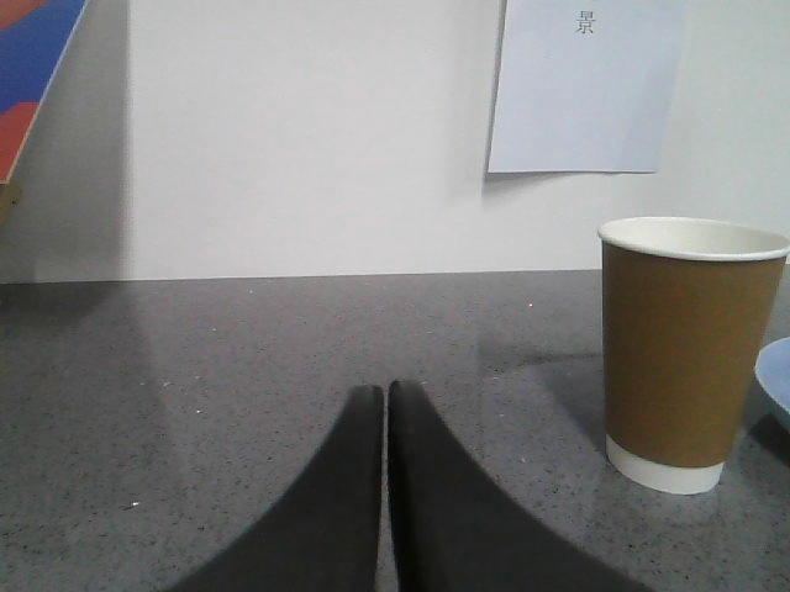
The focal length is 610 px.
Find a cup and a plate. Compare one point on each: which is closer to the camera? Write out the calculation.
Cup: pixel (689, 283), depth ~ 27.4 cm
Plate: pixel (772, 370), depth ~ 39.7 cm
Comparison: 27.4 < 39.7
Closer: cup
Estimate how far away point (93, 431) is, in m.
0.365
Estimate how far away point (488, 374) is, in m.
0.441
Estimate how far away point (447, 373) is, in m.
0.443
